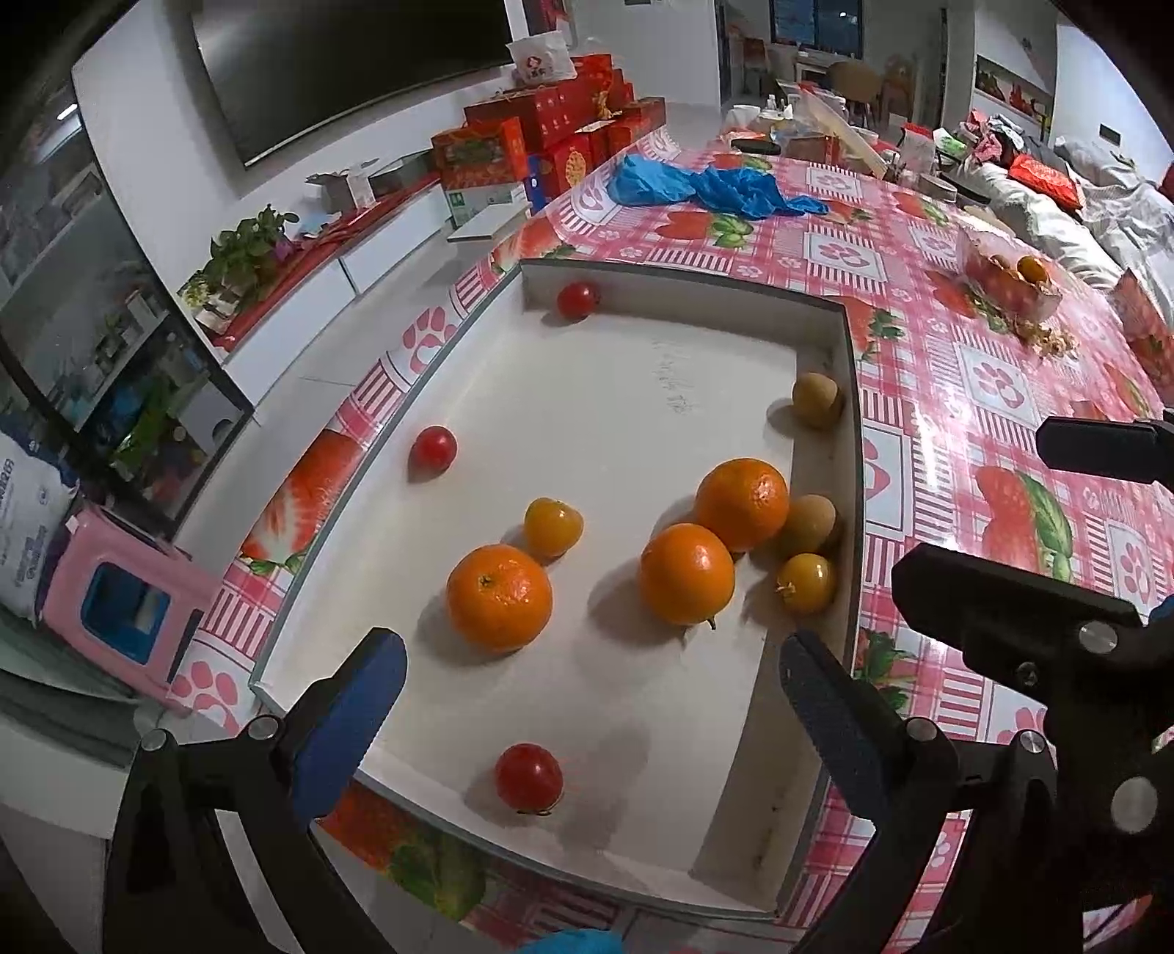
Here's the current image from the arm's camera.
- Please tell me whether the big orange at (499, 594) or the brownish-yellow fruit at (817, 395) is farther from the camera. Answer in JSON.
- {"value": "brownish-yellow fruit"}
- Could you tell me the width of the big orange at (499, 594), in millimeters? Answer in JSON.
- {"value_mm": 38}
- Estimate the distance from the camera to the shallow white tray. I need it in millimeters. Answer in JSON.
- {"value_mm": 140}
